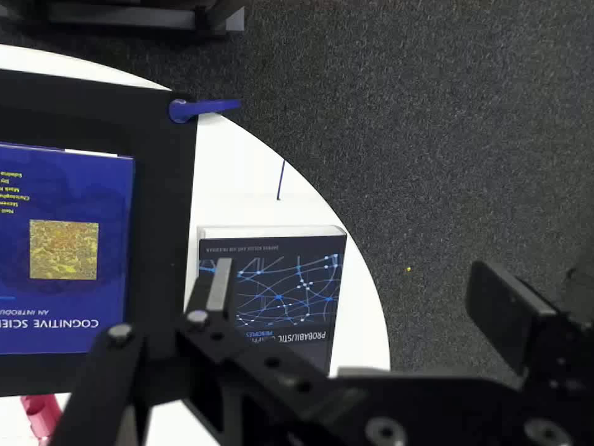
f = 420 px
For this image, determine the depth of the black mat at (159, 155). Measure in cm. 53.0 centimeters
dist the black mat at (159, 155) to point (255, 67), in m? 0.803 meters
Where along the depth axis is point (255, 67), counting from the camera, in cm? 124.0 centimeters
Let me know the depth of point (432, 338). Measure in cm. 180.2 centimeters
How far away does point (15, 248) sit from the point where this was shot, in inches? 18.6 inches
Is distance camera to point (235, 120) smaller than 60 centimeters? No
